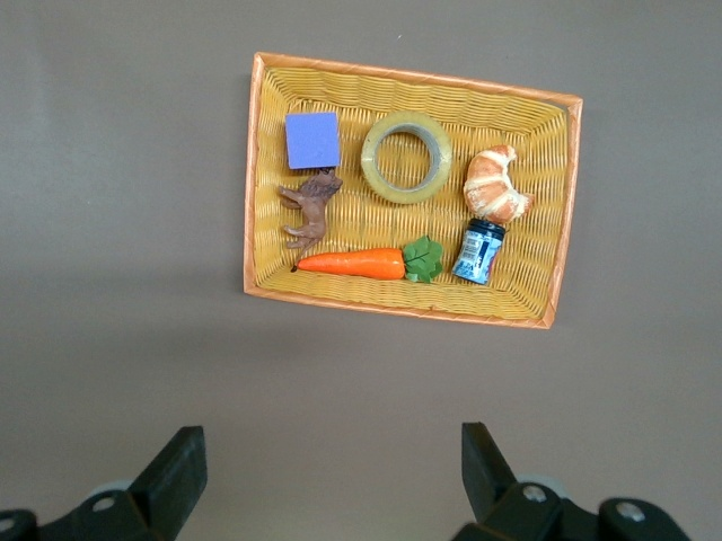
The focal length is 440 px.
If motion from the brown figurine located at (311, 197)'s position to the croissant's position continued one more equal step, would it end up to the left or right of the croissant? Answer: right
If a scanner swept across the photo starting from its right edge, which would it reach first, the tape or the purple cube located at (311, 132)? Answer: the tape
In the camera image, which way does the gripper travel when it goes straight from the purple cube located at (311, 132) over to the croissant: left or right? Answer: right
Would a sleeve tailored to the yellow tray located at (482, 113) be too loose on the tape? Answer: yes
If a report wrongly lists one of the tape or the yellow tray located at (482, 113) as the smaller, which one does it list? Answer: the yellow tray
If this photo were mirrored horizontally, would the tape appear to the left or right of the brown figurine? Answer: left
